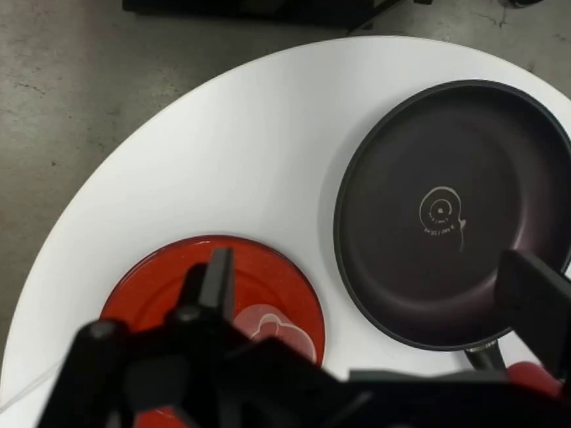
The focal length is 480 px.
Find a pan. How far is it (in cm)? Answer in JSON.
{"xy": [463, 189], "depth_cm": 59.0}
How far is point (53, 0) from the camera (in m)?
1.146
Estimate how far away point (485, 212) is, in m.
0.601
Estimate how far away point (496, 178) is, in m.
0.595
